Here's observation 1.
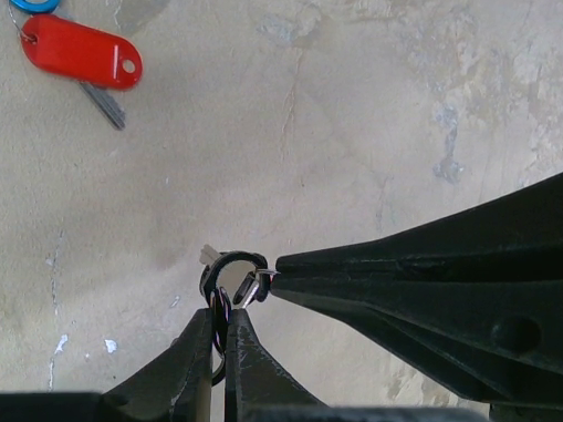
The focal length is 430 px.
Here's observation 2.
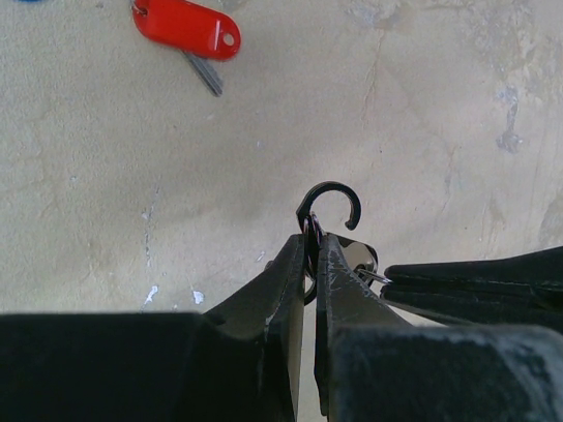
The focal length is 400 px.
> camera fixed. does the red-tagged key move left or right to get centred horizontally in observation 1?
Right
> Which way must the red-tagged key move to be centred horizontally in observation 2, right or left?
Right
